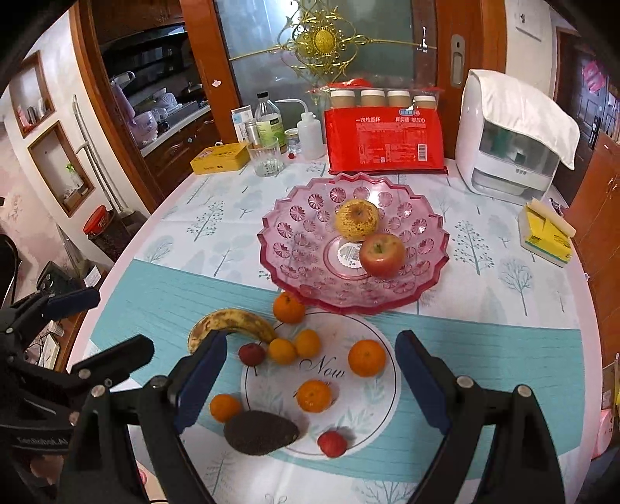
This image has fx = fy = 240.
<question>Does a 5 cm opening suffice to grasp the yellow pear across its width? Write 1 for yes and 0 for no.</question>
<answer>0</answer>
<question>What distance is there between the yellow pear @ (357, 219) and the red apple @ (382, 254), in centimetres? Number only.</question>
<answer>8</answer>
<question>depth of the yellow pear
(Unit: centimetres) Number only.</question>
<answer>35</answer>
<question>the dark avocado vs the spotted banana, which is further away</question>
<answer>spotted banana</answer>
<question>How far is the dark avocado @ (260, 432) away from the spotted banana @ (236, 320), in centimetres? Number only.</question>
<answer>16</answer>
